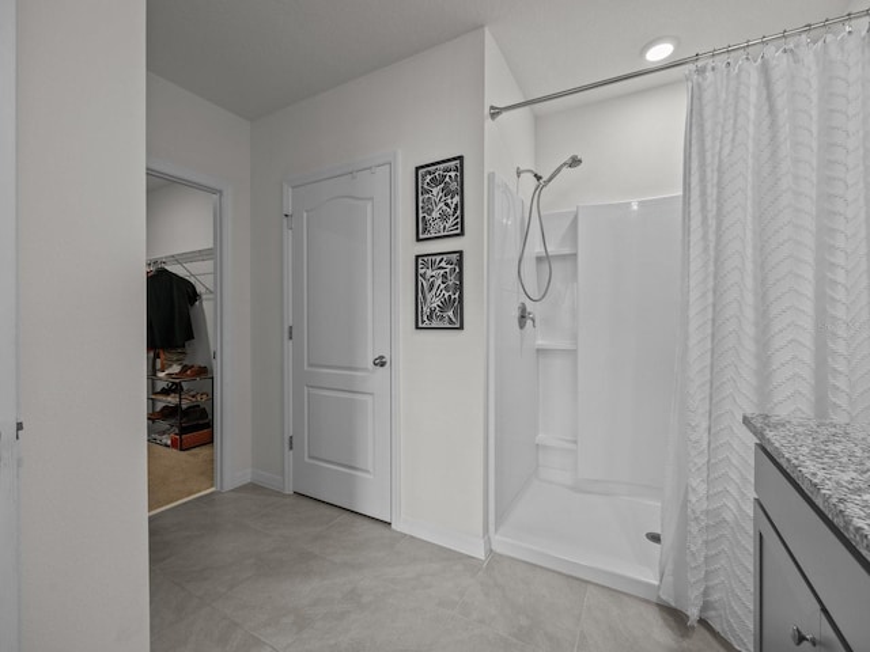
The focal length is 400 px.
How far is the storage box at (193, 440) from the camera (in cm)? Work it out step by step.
Edges: (169, 444), (213, 436)
Physical size ≈ 40.2 cm
Apparent size = sqrt((213 - 169)^2 + (444 - 436)^2) = 45 px
Distance from the camera = focal length * physical size / apparent size = 400 * 40.2 / 45 = 357.3 cm
